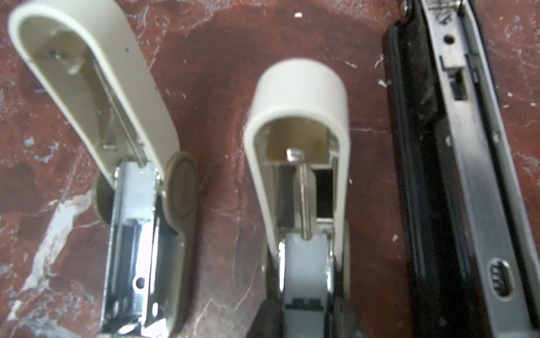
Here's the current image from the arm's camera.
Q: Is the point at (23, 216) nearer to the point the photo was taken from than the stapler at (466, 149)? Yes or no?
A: No
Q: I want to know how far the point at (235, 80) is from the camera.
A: Roughly 14.3 cm
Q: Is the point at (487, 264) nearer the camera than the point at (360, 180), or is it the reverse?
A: The point at (487, 264)
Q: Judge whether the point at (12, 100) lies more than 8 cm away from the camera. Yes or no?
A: Yes
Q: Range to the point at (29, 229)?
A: Roughly 14.9 cm
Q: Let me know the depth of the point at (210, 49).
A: Roughly 14.8 cm
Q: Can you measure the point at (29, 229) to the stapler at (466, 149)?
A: Roughly 17.1 cm
